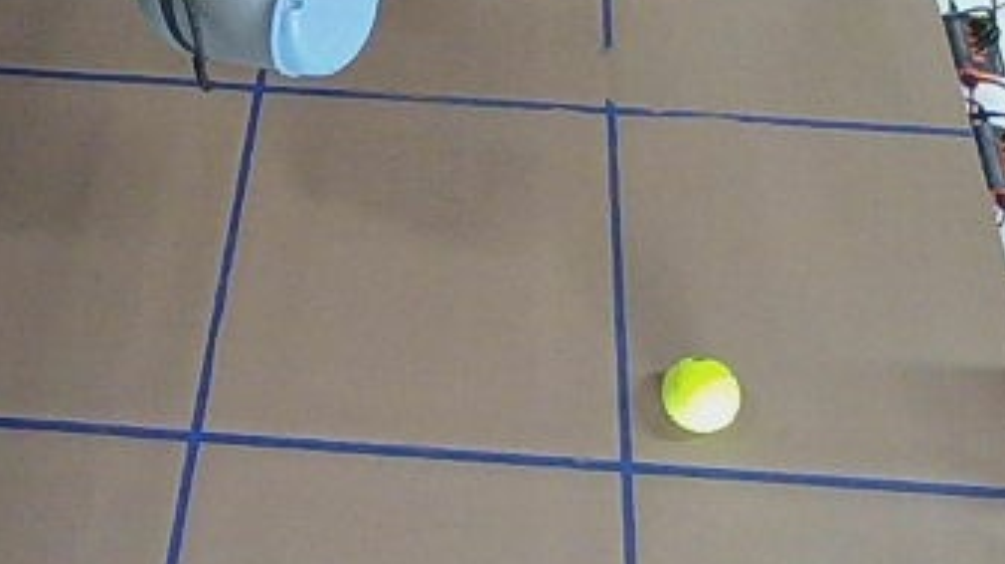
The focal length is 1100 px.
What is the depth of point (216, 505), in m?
0.99
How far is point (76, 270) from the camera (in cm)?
112.1
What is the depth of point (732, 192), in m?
1.18
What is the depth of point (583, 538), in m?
0.97
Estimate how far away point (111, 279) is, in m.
1.12
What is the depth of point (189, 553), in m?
0.96
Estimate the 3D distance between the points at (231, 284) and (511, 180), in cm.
31.6
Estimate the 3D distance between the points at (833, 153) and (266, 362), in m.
0.65
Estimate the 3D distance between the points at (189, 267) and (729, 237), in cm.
55.8
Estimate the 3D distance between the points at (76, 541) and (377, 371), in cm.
30.7
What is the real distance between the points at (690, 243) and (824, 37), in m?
0.34
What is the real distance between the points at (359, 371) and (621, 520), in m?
0.28
